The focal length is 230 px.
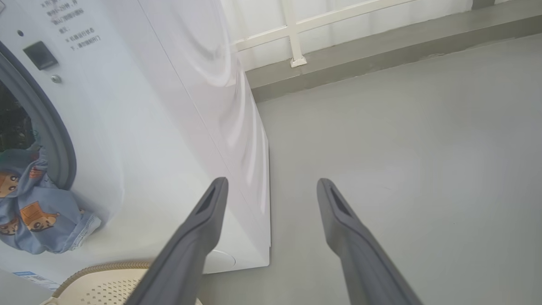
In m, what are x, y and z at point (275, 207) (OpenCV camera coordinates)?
(0.009, 0.147, 0.591)

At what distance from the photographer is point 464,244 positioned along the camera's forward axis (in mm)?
412

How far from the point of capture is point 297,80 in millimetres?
1044

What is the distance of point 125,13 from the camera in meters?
0.186

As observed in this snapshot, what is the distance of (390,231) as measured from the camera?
46.7cm

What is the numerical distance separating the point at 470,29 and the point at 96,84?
1.320m

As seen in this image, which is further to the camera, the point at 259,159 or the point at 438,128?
the point at 438,128

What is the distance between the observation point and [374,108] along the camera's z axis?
2.679ft

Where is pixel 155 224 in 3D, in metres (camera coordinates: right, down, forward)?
(-0.183, 0.114, 0.341)

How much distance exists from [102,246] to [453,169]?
0.776 m

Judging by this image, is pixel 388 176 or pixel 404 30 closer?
pixel 388 176

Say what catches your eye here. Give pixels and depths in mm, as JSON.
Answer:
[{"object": "grey seal", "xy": [52, 121], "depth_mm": 244}]

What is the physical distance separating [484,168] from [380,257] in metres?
0.655

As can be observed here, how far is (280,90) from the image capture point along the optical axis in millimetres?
1066

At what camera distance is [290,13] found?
1.004 metres

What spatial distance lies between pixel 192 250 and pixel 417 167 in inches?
25.49

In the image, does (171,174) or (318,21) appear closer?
(171,174)

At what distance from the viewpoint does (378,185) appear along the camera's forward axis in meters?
0.566
